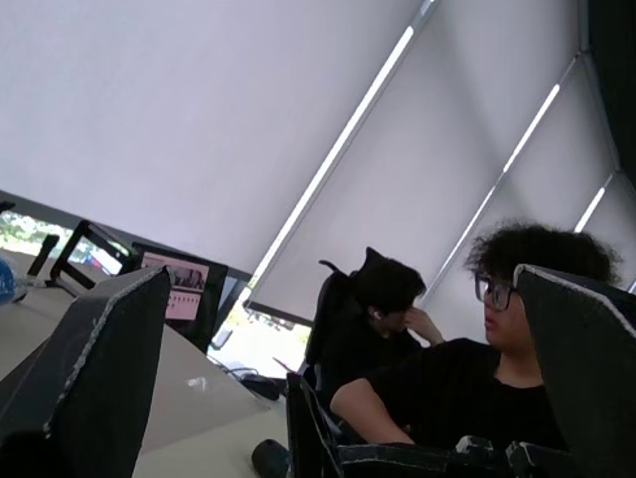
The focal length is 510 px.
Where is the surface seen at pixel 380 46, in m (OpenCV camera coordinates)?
(0.181, -0.559, 1.500)

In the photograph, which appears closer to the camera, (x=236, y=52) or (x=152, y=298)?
(x=152, y=298)

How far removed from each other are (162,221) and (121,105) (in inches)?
11.31

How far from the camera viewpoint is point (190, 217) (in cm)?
122.5

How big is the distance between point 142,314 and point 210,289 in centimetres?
112.8

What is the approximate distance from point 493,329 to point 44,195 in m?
0.822

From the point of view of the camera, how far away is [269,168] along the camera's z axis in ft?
4.495

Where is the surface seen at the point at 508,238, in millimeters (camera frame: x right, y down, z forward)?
(330, -1, 898)

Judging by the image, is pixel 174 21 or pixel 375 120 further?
pixel 375 120

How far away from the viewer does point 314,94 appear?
1.383 meters

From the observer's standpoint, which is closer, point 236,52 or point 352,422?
point 352,422

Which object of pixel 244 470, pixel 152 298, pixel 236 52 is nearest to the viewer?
pixel 152 298

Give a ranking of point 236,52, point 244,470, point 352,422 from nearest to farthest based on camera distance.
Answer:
point 244,470 → point 352,422 → point 236,52

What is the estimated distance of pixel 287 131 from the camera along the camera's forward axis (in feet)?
4.471

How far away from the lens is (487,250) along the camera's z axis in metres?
0.907

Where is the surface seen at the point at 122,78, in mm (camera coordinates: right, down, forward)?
(-364, -299, 950)

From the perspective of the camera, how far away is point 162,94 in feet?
3.402

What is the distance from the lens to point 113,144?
98.1 cm

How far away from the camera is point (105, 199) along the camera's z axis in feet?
3.302

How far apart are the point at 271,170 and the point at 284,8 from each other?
1.312 ft

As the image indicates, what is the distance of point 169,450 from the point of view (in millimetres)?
466

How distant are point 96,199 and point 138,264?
31.7 cm
